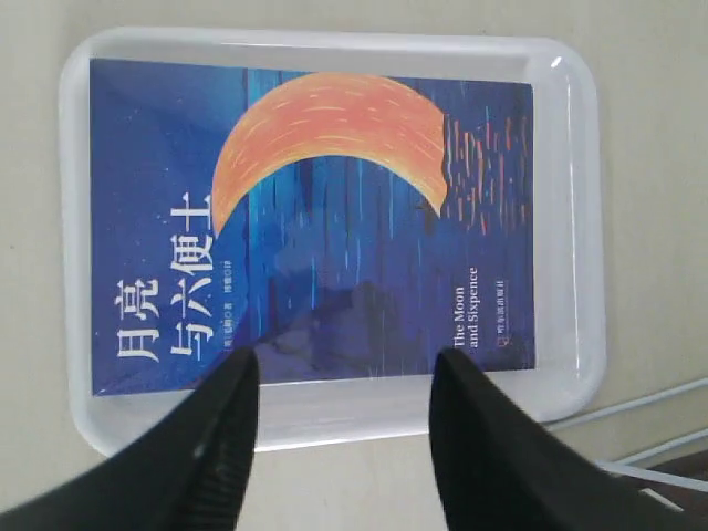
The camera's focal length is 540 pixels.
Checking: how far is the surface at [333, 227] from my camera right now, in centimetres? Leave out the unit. 26.6
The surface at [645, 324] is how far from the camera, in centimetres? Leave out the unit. 30.4
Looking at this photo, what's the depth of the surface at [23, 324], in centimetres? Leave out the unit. 24.1
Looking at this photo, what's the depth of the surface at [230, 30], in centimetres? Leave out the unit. 26.1
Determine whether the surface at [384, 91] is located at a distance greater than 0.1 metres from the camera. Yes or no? Yes.
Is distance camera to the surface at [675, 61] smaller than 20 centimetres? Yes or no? No.
